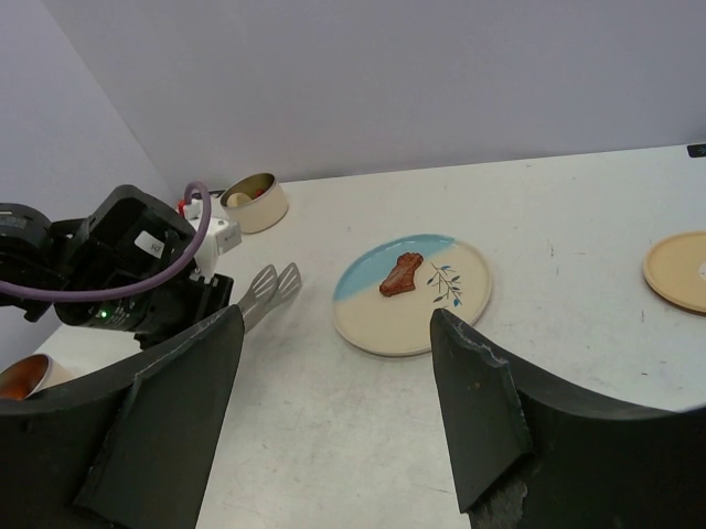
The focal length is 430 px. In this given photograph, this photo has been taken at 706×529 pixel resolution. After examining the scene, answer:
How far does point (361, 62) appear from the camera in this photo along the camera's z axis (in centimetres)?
70.5

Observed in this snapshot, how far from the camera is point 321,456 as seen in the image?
432mm

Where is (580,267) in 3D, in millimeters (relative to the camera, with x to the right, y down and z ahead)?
(270, -5, 510)

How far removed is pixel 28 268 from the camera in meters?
0.320

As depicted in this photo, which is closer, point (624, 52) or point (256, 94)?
point (624, 52)

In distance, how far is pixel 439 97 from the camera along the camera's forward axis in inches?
27.67

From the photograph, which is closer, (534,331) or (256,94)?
(534,331)

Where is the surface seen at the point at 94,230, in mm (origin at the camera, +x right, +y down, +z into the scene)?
(-207, -32, 343)

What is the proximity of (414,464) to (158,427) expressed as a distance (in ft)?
1.167

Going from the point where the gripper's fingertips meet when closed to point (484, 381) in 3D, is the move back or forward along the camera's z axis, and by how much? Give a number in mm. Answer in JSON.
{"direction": "back", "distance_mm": 59}

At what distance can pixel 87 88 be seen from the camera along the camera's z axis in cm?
89.1

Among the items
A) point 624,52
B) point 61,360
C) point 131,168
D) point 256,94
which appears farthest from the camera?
point 131,168

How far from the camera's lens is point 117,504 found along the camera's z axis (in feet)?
0.244

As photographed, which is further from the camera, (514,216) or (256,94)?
(256,94)

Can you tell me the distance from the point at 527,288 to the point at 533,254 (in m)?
0.062

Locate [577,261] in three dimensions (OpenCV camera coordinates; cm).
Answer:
(27.0, -1.1, 51.7)

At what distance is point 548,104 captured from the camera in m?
0.649

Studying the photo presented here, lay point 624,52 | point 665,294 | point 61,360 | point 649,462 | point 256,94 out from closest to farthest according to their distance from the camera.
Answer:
point 649,462
point 665,294
point 624,52
point 61,360
point 256,94

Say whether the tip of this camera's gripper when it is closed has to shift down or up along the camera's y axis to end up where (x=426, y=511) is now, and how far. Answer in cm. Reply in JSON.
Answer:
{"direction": "down", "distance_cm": 18.8}

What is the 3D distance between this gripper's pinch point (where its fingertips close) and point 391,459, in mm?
307

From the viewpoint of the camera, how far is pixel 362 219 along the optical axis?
0.732 metres

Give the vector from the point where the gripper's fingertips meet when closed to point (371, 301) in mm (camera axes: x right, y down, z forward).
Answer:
(30, 23, 417)

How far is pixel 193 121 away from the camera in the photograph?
91.5 cm

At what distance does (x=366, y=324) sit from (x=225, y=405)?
41.3 centimetres

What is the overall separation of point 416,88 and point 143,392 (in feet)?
2.352

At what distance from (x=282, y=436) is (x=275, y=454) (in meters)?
0.020

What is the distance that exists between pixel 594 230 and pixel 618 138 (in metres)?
0.205
